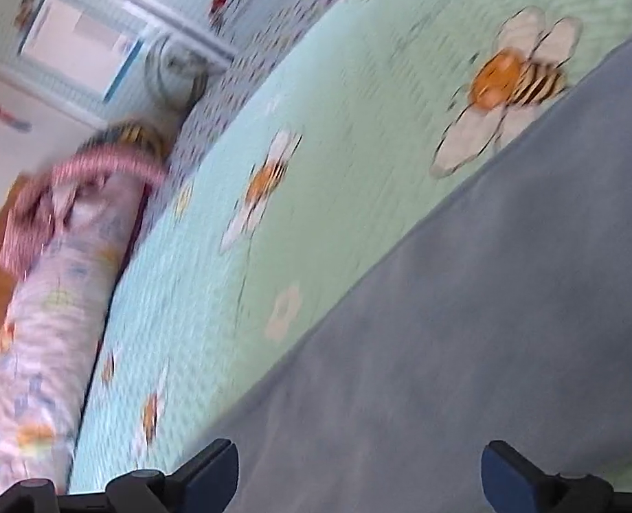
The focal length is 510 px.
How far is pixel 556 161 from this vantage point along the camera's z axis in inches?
8.55

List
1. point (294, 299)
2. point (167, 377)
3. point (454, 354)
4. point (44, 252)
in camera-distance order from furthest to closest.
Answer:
point (44, 252), point (167, 377), point (294, 299), point (454, 354)

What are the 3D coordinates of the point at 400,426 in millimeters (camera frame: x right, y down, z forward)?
(40, 81, 233)

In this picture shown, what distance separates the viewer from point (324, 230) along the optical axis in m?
0.43

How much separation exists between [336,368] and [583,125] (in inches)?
7.44

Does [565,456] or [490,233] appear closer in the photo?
[565,456]

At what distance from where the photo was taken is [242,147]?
84.7cm

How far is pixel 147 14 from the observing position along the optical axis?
2.27 meters

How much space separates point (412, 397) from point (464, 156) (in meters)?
0.16

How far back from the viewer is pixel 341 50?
66.4 cm

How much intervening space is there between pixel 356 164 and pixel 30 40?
2.66 metres

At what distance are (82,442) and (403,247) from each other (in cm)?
95.2

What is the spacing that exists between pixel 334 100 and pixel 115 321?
808 millimetres

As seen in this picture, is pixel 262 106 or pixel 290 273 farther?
pixel 262 106

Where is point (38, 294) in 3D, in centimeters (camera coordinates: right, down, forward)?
(-72.0, 7.4, 118.6)

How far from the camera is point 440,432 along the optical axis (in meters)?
0.21

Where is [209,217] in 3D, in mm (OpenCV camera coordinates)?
(-169, -64, 803)

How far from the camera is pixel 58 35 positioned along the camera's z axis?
2.28 m

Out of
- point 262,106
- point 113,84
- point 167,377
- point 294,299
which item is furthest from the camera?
point 113,84

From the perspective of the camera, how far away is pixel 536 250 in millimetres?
206

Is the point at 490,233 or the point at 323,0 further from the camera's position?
the point at 323,0

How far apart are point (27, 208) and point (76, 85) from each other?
4.943 ft

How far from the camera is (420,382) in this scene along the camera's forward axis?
0.763ft
